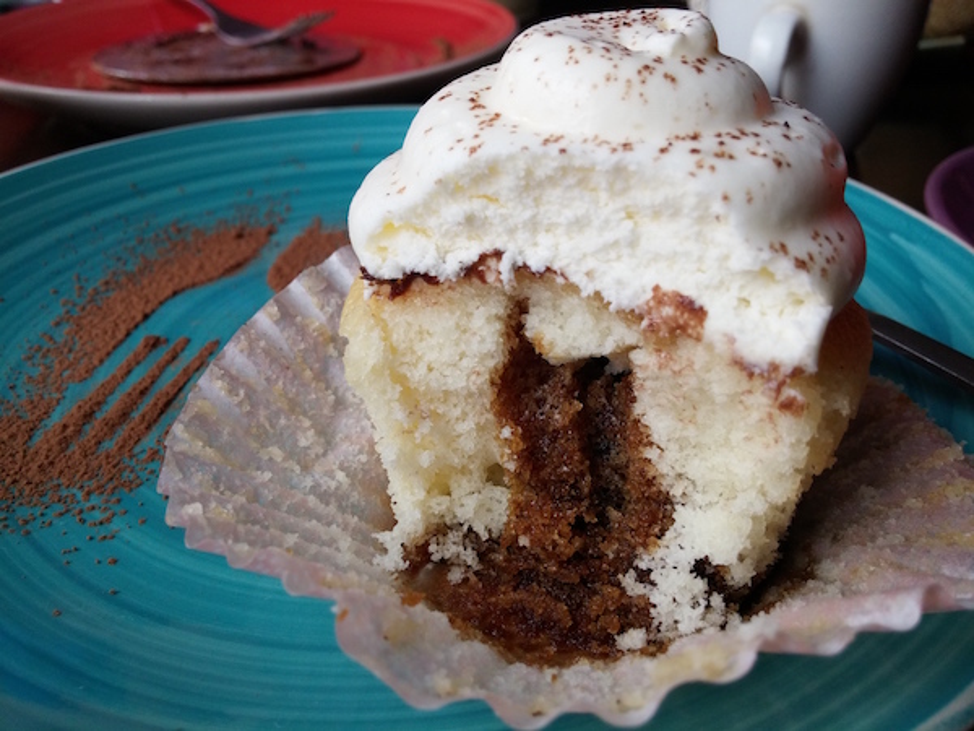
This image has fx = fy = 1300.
> the camera and the swirled whipped cream at (627, 184) less than 380 mm apart?
yes
> the camera and the spot at pixel (598, 415) less than 80 mm apart?
no
> the camera and the brown coffee-soaked cake center at (559, 519) less than 400 mm apart?
yes
